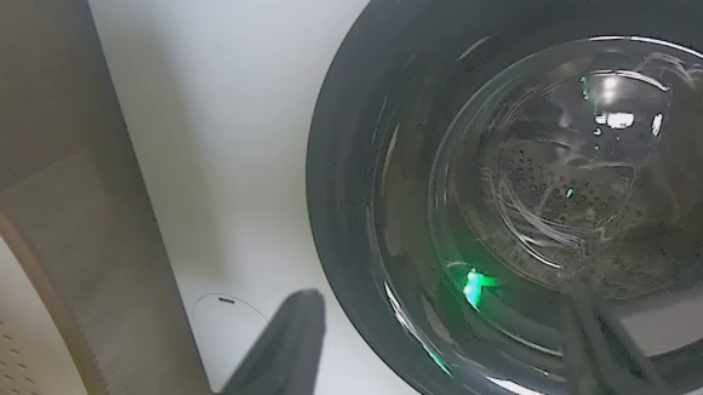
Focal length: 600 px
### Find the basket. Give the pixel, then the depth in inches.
[13, 345], 16.9 inches

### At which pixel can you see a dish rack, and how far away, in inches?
Not in view.

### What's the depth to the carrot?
No carrot in this image.

